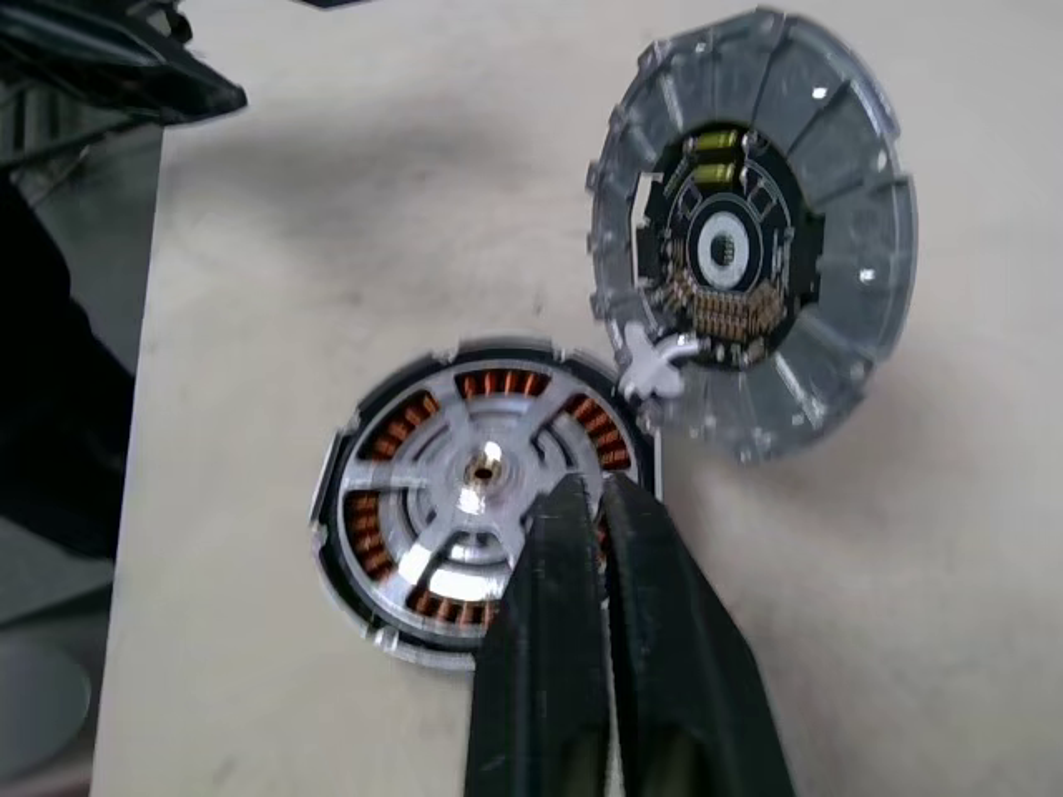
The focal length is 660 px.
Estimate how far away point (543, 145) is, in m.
0.29
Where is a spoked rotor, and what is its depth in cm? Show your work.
Location: (417, 520)
Edges: (342, 605), (593, 360)
Span in pixels = √((593 − 342)² + (605 − 360)²) = 351 px
Real span ≈ 8.8 cm
Distance from the camera = focal length × real span / span in pixels = 660 × 8.8 / 351 = 16.5 cm
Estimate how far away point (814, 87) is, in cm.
10.8
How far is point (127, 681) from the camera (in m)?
0.17
